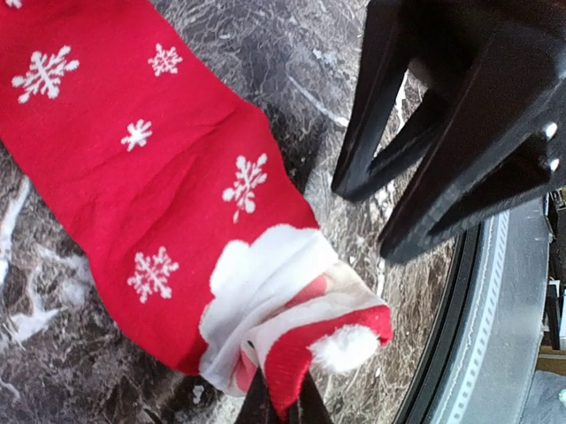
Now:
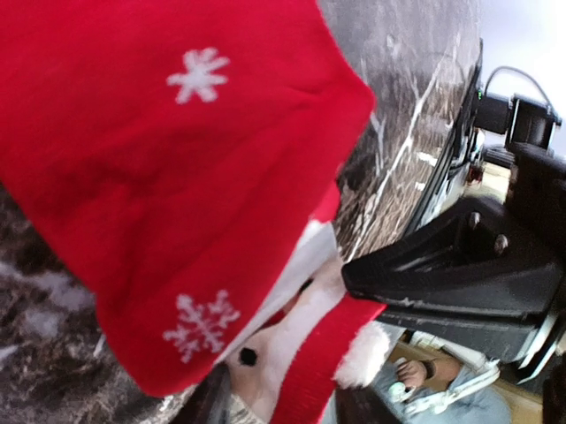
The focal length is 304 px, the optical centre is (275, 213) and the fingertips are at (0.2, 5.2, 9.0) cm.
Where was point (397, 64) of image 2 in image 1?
[339, 66]
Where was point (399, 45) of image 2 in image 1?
[333, 52]
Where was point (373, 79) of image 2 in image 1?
[313, 85]
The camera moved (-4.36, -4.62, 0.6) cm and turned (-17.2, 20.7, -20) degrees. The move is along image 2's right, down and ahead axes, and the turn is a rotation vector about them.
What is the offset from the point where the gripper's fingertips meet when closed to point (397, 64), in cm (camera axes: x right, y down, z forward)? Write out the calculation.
Match in image 1: (339, 66)
Lens distortion: too large to triangulate
Estimated depth ~ 13.7 cm
Right of the camera ~ 6.4 cm
Down from the camera ~ -7.8 cm
From the fingertips = (right, down, depth) - fingertips = (6.4, -7.8, 13.7) - (0.2, 5.2, 9.0) = (6.2, -13.0, 4.7) cm
Between the fingers? no
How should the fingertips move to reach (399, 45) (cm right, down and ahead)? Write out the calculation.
Match in image 1: (333, 52)
Lens distortion: too large to triangulate
Estimated depth ~ 13.1 cm
Right of the camera ~ 6.4 cm
Down from the camera ~ -8.6 cm
From the fingertips = (right, down, depth) - fingertips = (6.4, -8.6, 13.1) - (0.2, 5.2, 9.0) = (6.2, -13.8, 4.1) cm
Between the fingers? no
